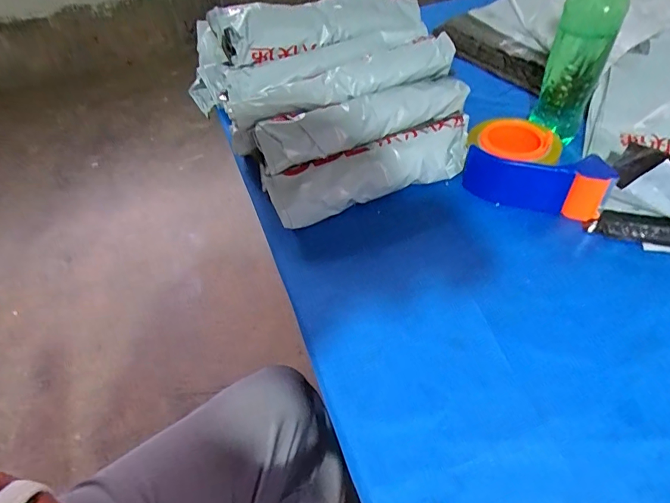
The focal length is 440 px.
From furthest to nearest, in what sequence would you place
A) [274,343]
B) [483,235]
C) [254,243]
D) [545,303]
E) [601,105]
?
1. [254,243]
2. [274,343]
3. [601,105]
4. [483,235]
5. [545,303]

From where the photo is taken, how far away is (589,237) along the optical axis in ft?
1.553

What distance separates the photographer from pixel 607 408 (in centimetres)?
35.2

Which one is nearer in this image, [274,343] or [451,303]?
[451,303]

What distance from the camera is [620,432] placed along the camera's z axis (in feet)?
1.114

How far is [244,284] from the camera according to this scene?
1290mm

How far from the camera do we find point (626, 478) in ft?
1.050

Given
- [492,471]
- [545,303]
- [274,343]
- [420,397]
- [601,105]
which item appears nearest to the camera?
[492,471]

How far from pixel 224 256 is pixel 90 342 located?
432 mm

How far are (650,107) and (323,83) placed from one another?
42.1 cm

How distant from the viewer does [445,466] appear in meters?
0.336

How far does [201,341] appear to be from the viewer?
1.188 m

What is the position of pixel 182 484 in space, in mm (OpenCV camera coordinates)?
(-152, 232, 439)

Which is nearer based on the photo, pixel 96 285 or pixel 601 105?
pixel 601 105

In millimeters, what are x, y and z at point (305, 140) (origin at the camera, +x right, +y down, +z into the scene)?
(-32, -122, 485)

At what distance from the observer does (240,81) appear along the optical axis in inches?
22.36

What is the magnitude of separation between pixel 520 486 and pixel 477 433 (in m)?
0.045

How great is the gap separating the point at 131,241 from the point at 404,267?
1259mm

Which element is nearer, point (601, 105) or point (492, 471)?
point (492, 471)

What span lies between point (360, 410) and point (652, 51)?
26.08 inches

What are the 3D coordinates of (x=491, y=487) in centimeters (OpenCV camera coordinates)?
(11.5, 17.4, 32.5)

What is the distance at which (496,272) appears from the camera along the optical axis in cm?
45.3

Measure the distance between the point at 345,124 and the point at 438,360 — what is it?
0.887 ft
